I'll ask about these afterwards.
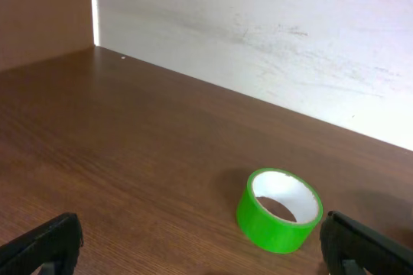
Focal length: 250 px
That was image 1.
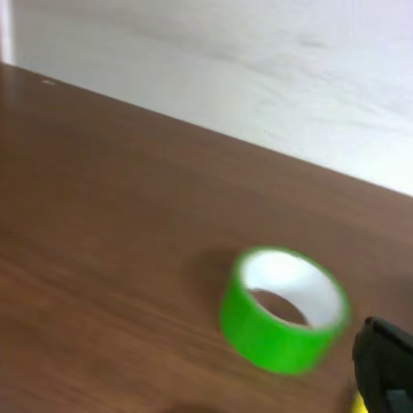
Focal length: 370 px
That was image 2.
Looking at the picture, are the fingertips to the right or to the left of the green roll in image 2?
left
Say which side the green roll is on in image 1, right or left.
right
